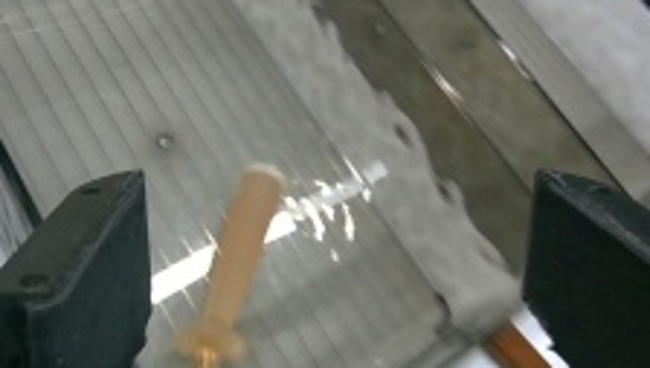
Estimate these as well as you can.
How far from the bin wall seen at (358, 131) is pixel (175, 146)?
approx. 0.080 m
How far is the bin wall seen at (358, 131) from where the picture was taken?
approx. 0.281 m
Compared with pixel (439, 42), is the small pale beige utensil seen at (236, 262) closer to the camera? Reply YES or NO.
YES
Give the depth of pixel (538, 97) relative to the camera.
approx. 0.258 m
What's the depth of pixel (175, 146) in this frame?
approx. 0.265 m
